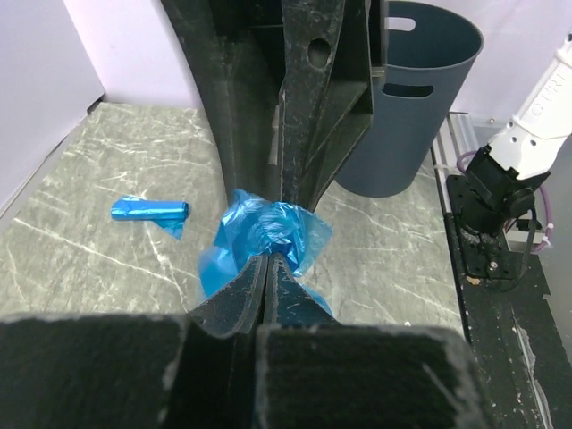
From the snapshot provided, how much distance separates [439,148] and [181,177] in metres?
0.489

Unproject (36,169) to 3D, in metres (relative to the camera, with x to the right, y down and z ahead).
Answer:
(-0.474, -0.090, 0.660)

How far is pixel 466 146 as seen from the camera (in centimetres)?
67.4

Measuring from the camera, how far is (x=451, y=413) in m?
0.029

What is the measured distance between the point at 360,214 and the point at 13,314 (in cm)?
52.6

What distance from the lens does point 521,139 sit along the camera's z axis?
408mm

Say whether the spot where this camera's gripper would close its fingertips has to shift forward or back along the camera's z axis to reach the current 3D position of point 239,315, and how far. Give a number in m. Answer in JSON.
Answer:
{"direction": "back", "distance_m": 0.068}

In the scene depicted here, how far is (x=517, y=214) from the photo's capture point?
47.5 cm

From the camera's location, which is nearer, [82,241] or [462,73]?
[462,73]

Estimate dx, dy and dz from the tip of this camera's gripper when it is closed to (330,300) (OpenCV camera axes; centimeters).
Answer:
(6.9, 9.9, 33.8)

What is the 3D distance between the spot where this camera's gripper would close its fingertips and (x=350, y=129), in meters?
0.069

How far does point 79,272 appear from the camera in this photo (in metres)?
0.515

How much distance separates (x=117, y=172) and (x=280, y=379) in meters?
0.689

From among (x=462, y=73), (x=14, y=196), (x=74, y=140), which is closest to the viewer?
(x=462, y=73)

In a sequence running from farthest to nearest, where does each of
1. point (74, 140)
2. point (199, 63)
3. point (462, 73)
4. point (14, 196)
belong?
point (74, 140)
point (14, 196)
point (462, 73)
point (199, 63)

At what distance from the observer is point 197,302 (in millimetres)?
486

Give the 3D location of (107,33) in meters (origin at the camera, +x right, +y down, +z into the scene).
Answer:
(-0.352, -0.364, 0.688)

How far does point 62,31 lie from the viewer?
2.149ft

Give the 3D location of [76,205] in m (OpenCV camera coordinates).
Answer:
(-0.356, -0.020, 0.592)

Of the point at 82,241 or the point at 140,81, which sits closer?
the point at 82,241

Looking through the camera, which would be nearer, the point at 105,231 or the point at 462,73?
the point at 462,73

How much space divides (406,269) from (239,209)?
1.420 ft

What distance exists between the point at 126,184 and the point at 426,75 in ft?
1.668

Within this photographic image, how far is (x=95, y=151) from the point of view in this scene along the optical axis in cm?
67.3

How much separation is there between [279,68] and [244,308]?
0.373ft

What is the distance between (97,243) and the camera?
544 millimetres

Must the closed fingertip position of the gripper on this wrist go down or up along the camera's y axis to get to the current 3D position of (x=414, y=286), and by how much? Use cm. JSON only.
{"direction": "down", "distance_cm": 8.2}
